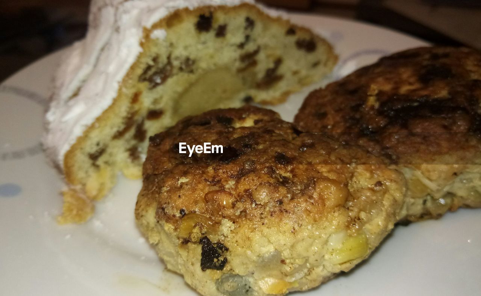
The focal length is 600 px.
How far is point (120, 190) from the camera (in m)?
0.23
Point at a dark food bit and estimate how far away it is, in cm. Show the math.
Position in the image: (212, 255)
Edges: (206, 236), (218, 270)
Size in pixels = √((218 − 206)² + (270 − 236)²) = 36 px
Actual size ≈ 1.0 cm
Distance = focal length × actual size / size in pixels = 600 × 1.0 / 36 = 16.7 cm
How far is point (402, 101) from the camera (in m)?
0.20
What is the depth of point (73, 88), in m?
0.24
